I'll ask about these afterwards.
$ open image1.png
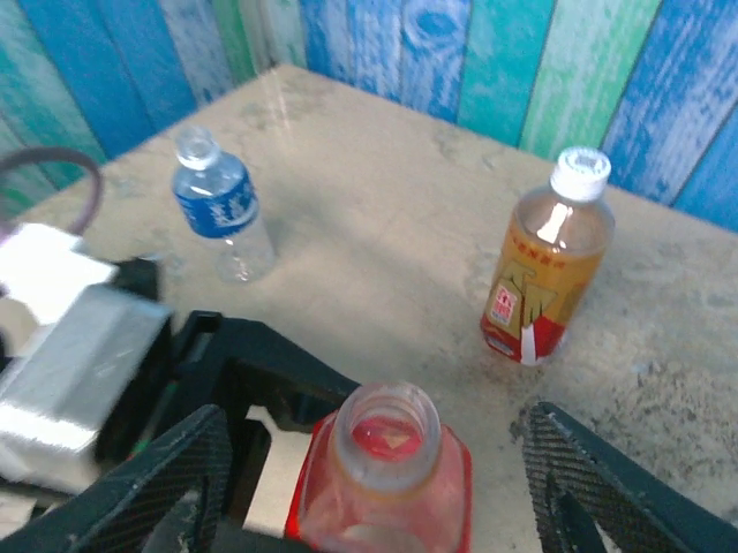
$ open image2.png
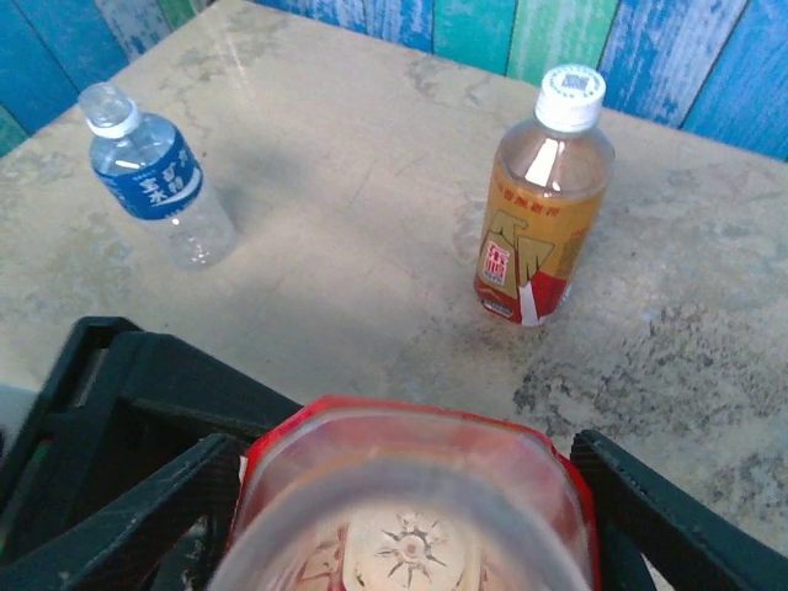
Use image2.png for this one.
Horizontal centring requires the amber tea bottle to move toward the left.
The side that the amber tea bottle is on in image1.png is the right.
